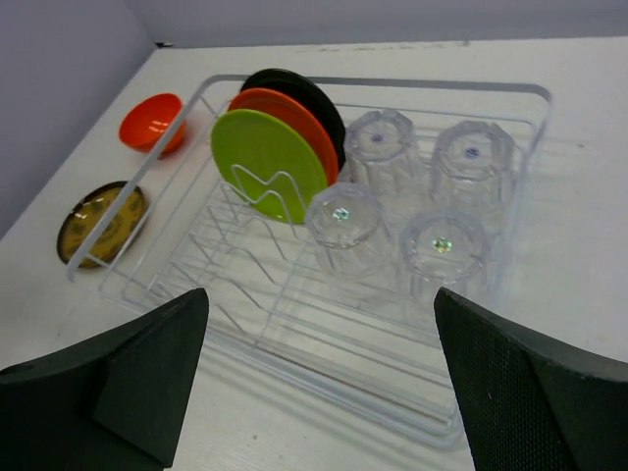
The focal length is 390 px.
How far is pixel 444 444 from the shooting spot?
1.043 feet

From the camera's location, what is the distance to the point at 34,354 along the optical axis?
497 millimetres

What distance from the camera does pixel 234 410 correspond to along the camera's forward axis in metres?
0.384

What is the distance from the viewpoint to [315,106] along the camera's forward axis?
39.8 centimetres

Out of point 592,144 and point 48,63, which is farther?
point 48,63

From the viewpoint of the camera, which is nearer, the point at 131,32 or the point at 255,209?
the point at 255,209

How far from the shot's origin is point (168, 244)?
52.6 centimetres

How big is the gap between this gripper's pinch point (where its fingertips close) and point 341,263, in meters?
0.186

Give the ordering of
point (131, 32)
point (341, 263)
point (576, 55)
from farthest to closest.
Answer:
1. point (131, 32)
2. point (576, 55)
3. point (341, 263)

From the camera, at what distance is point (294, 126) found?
0.393 meters

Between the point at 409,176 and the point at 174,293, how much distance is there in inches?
12.50

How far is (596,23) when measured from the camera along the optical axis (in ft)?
1.637

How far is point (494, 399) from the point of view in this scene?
100 mm

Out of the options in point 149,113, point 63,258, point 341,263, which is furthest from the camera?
point 149,113

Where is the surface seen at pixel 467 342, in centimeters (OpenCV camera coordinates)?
(4.5, 3.1, 11.9)

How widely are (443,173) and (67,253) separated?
1.753 ft

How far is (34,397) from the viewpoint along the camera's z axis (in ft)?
0.198

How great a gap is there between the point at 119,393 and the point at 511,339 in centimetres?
9.2

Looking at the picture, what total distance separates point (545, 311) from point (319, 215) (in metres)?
0.223

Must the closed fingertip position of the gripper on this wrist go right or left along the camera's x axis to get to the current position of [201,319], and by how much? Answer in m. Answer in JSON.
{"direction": "left", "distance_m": 0.043}

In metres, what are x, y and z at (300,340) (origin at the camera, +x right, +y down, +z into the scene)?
(-0.022, 0.103, 0.401)

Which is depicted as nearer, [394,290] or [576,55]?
[394,290]

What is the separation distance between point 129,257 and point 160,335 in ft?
1.593

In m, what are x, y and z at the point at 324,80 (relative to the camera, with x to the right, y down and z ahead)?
(0.004, -0.253, 0.606)

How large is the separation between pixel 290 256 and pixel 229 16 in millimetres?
534

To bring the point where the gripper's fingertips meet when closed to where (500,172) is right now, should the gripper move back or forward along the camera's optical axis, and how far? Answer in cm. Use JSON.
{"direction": "forward", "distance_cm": 15.9}

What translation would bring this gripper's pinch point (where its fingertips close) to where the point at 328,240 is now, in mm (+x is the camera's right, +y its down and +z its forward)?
(7, -19, 171)
